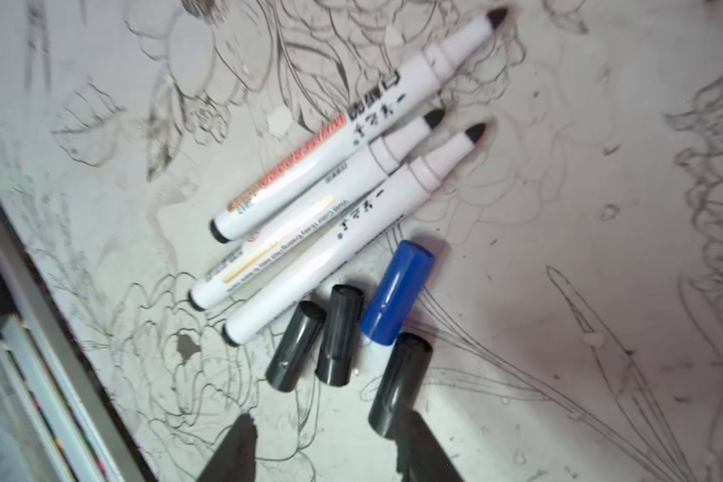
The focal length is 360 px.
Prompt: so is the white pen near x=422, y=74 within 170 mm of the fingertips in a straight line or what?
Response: yep

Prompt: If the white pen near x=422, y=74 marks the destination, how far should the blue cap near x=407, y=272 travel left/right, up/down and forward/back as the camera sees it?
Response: right 2 mm / up 58 mm / back 11 mm

